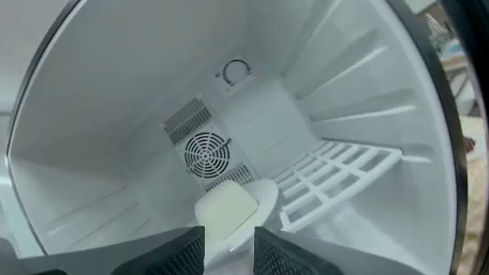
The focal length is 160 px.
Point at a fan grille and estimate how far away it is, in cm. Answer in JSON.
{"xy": [207, 150], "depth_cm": 27.6}
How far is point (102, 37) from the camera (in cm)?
11.2
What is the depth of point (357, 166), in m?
0.115
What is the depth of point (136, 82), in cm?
20.0
